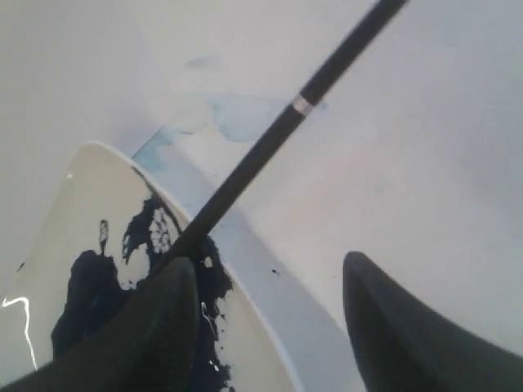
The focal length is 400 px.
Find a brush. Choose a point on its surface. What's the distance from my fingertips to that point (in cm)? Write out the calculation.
Where the fingertips would meet: at (265, 292), depth: about 12.0 cm
Brush: at (270, 139), depth: about 22.1 cm
Ahead = object depth - fingertip depth = 22.1 - 12.0 = 10.1 cm
Right of the fingertips: about 0.4 cm
Down from the fingertips: about -5.6 cm
Straight-line distance = sqrt(ahead^2 + right^2 + down^2) = sqrt(10.1^2 + 0.4^2 + (-5.6)^2) = 11.6 cm
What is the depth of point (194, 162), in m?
0.252
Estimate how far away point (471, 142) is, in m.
0.166
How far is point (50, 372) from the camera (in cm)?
6.7
